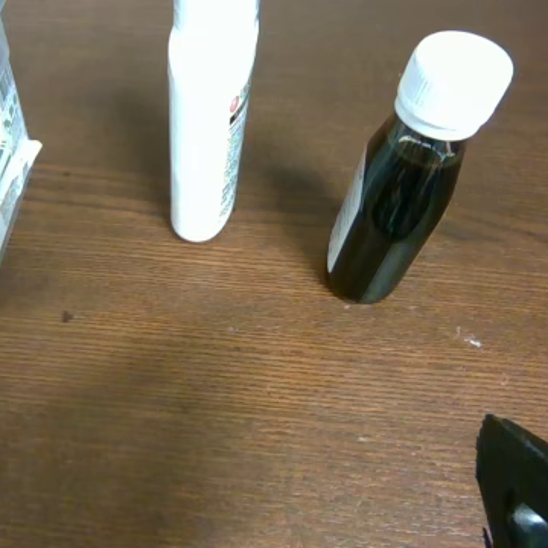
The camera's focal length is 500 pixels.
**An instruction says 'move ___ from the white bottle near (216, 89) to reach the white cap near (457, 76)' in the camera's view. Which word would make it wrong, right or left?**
left

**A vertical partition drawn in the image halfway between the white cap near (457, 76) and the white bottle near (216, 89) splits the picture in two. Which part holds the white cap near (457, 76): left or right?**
right

